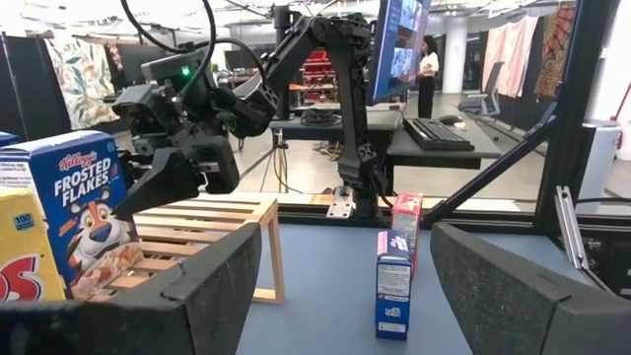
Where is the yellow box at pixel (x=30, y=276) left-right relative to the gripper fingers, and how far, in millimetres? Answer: 147 mm to the left
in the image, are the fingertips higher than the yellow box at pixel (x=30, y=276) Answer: yes
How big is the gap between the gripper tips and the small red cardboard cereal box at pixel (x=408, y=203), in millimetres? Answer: 419 mm
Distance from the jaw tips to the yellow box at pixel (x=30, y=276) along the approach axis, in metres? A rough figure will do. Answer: 0.03 m
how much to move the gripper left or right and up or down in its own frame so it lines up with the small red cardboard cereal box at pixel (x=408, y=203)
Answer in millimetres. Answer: 132 mm to the right, then 152 mm down
